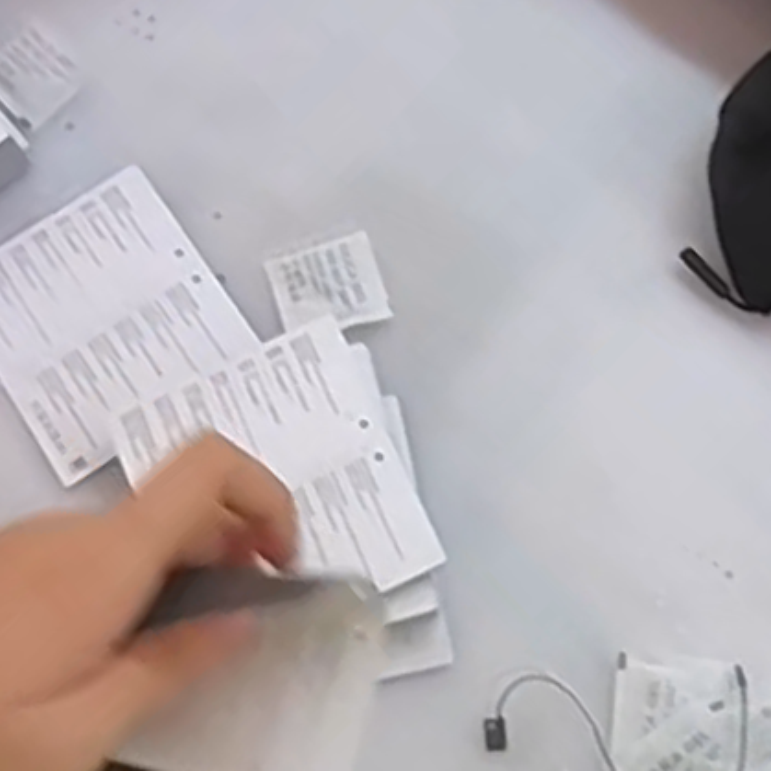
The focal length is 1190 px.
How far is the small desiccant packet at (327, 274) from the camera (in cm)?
46.0
